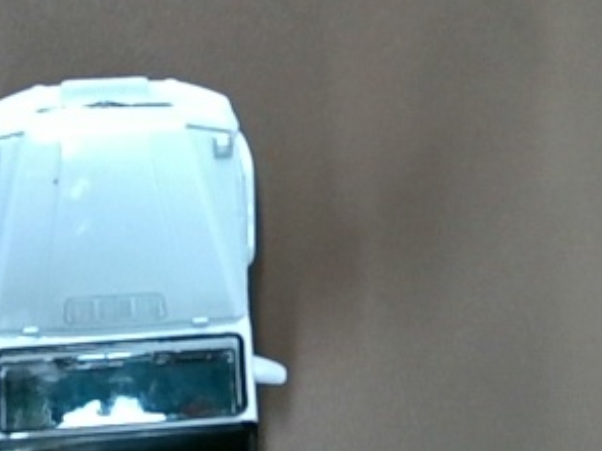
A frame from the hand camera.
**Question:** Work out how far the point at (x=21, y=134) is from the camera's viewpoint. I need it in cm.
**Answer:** 12.6 centimeters

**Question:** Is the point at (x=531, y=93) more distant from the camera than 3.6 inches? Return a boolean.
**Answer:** True

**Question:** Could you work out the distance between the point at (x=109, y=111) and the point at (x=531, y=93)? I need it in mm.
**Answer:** 90 millimeters

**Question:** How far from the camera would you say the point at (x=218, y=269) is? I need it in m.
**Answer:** 0.135 meters

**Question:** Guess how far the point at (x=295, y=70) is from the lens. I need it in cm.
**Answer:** 16.1 centimeters

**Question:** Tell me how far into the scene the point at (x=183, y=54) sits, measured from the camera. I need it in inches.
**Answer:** 6.1 inches

